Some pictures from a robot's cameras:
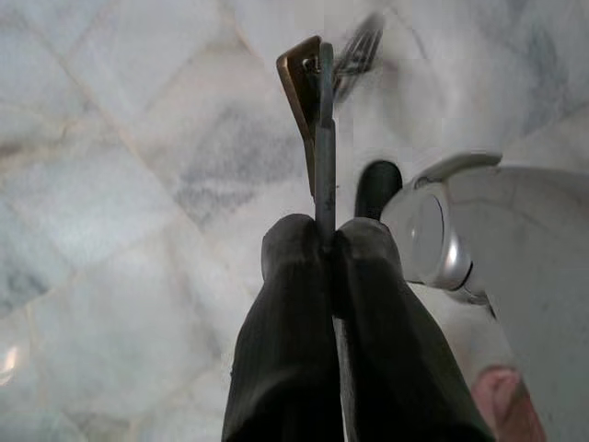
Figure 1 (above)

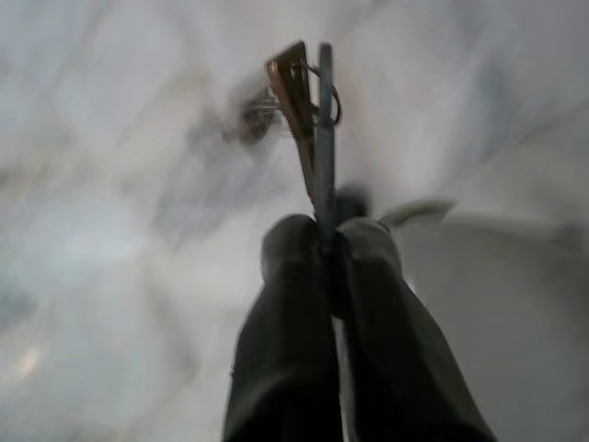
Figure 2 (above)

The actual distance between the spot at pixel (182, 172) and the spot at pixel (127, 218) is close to 13.4 cm.
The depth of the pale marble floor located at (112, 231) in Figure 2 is 67.1 cm.
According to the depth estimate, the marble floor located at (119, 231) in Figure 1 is 64.0 cm from the camera.
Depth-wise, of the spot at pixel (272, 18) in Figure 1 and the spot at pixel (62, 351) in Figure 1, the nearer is the spot at pixel (272, 18) in Figure 1.
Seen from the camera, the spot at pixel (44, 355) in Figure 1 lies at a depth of 69.4 cm.
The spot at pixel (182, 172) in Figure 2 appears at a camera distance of 63.6 cm.
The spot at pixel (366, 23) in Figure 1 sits 55.5 cm from the camera.
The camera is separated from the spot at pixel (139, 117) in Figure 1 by 60.5 cm.
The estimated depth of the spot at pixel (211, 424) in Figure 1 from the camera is 69.4 cm.
